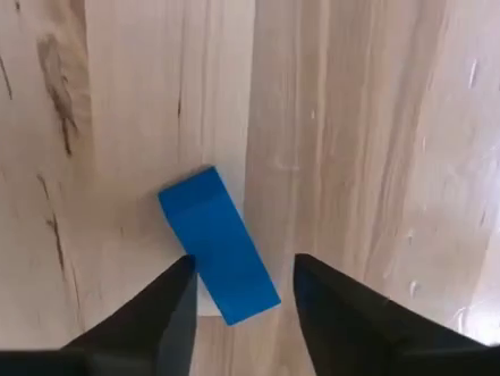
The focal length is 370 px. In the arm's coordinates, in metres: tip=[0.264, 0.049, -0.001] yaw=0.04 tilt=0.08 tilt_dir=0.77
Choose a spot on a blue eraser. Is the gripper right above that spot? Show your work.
Blue eraser: at (202, 215)
Spot straight below the gripper: (250, 266)
Error right in the image ≈ -0.013 m
Error up in the image ≈ 0.017 m
Image right, in the arm's axes = (cos(yaw), sin(yaw)) = (cos(0.04), sin(0.04)) = (0.999, 0.040)
Image up, in the arm's axes = (-sin(yaw), cos(yaw)) = (-0.040, 0.999)
Move = error right × image right + error up × image up = -0.013 × (0.999, 0.040) + 0.017 × (-0.040, 0.999) = (-0.014, 0.016) m
Target = tip + move = (0.264, 0.049) + (-0.014, 0.016) = (0.250, 0.065) m
Distance to move = √((-0.014)² + 0.016²) = 0.021 m
Lined up (within 0.02 m)? 0.021 ≥ 0.02, so no
